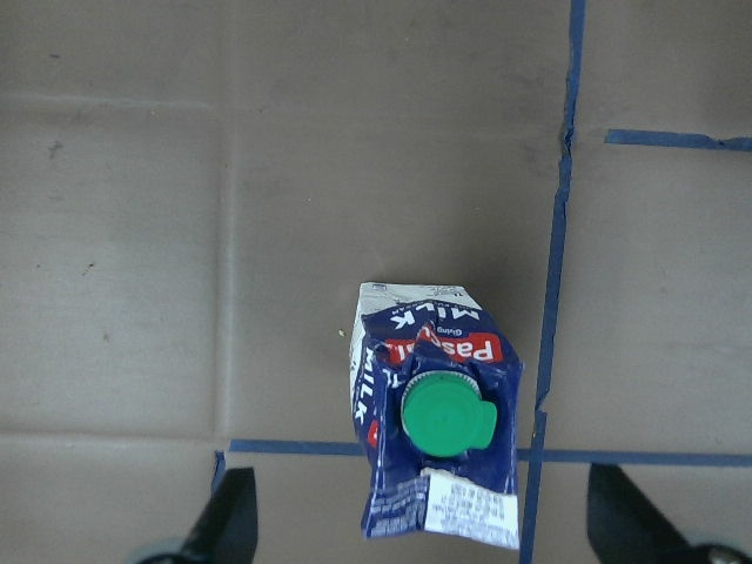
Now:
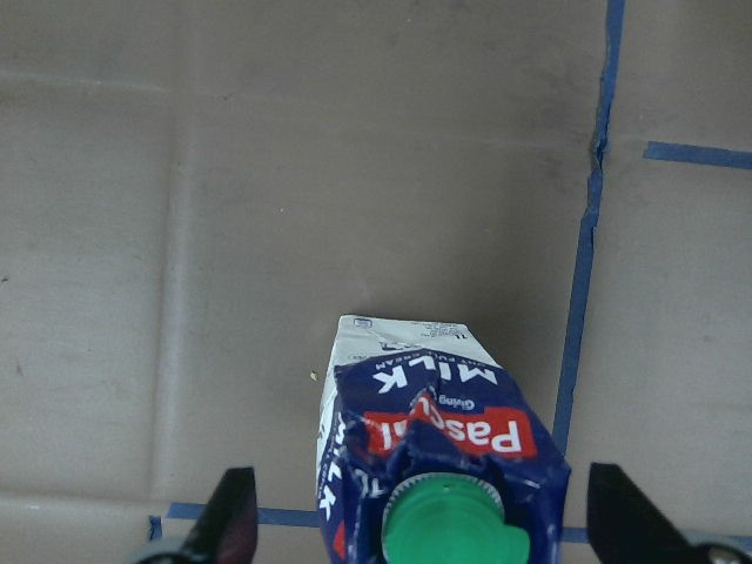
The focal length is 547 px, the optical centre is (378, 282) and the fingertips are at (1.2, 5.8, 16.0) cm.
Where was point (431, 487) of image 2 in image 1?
[432, 379]
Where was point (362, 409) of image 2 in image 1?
[383, 338]
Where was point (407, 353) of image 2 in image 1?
[414, 302]
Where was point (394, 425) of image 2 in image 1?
[406, 346]
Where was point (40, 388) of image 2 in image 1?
[123, 351]
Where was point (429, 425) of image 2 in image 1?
[430, 343]
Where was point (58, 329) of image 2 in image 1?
[136, 303]
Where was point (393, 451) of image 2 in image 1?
[406, 359]
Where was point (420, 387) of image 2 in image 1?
[423, 322]
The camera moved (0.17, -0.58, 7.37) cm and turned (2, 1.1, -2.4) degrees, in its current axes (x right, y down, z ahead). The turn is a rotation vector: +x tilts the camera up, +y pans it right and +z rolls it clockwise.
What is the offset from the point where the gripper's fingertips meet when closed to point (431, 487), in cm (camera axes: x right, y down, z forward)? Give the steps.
Match in image 1: (432, 379)
Lens distortion: small
Without the rotation = (432, 379) rotated by (-2, -1.1, 2.4) degrees = (417, 401)
Disparity in y = 401 − 487 = -86 px
Pixels from centre = 401 − 282 = 119 px
Depth = (focal length × move down − pixels from centre × move ahead) ÷ disparity = (547 × (-0.58) − 119 × 7.37) ÷ (-86) = (-317.26 − 877.03) ÷ (-86) = -1194.29 ÷ (-86) = 13.9 cm
Right of the camera = (x − centre x) × depth ÷ focal length = (431 − 378) × 13.9 ÷ 547 = 1.3 cm
Down from the camera = (y − centre y) × depth ÷ focal length = (487 − 282) × 13.9 ÷ 547 = 5.2 cm
Offset = (right, down, depth) − fingertips = (1.3, 5.2, 13.9) − (1.2, 5.8, 16.0) = (0.1, -0.6, -2.1) cm
Between the fingers? yes
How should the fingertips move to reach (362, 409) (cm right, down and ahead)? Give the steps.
Match in image 1: (383, 338)
Lens distortion: small
Without the rotation = (383, 338) rotated by (-2, -1.1, 2.4) degrees = (370, 357)
Disparity in y = 357 − 409 = -52 px
Pixels from centre = 357 − 282 = 75 px
Depth = (focal length × move down − pixels from centre × move ahead) ÷ disparity = (547 × (-0.58) − 75 × 7.37) ÷ (-52) = (-317.26 − 552.75) ÷ (-52) = -870.01 ÷ (-52) = 16.7 cm
Right of the camera = (x − centre x) × depth ÷ focal length = (362 − 378) × 16.7 ÷ 547 = -0.5 cm
Down from the camera = (y − centre y) × depth ÷ focal length = (409 − 282) × 16.7 ÷ 547 = 3.9 cm
Offset = (right, down, depth) − fingertips = (-0.5, 3.9, 16.7) − (1.2, 5.8, 16.0) = (-1.7, -1.9, 0.7) cm
Between the fingers? no
